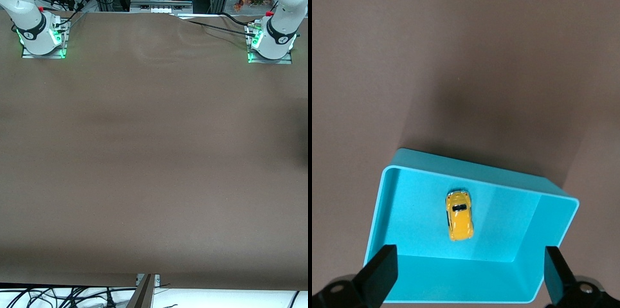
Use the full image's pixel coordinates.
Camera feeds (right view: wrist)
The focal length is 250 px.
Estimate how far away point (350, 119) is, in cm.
38.3
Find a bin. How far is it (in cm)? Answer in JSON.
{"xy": [472, 167], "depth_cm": 42.6}
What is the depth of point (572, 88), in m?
0.461
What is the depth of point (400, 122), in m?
0.404
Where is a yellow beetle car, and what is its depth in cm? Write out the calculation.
Location: (459, 214)
Endpoints: (448, 216), (471, 214)
Apparent size = √((471 − 448)² + (216 − 214)²) = 23 px
Real size ≈ 4.3 cm
Distance from the camera = focal length × real size / apparent size = 250 × 4.3 / 23 = 46.7 cm
